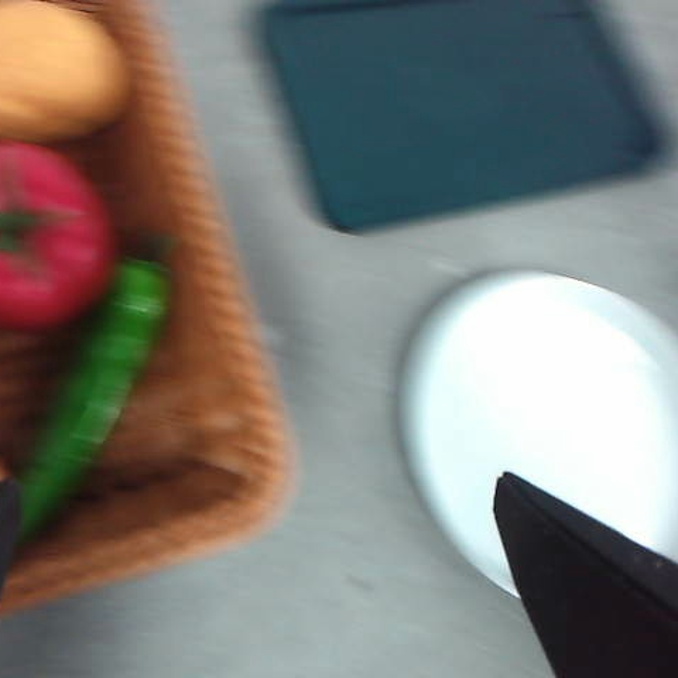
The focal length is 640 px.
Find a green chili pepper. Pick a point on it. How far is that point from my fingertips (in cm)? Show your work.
Where the fingertips would meet: pixel (265, 493), depth: about 12.3 cm
Green chili pepper: pixel (93, 387), depth: about 29.7 cm
Ahead = object depth - fingertip depth = 29.7 - 12.3 = 17.4 cm
Right of the fingertips: about -7.8 cm
Down from the fingertips: about -0.7 cm
Straight-line distance = sqrt(ahead^2 + right^2 + down^2) = sqrt(17.4^2 + (-7.8)^2 + (-0.7)^2) = 19.1 cm
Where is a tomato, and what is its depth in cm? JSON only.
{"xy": [16, 235], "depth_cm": 27.4}
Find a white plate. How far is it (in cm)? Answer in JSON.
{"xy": [547, 411], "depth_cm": 37.2}
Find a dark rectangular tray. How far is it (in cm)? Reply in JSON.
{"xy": [455, 105], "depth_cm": 42.5}
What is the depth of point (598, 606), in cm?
9.0
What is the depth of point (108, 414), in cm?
29.5
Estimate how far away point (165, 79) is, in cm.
32.2
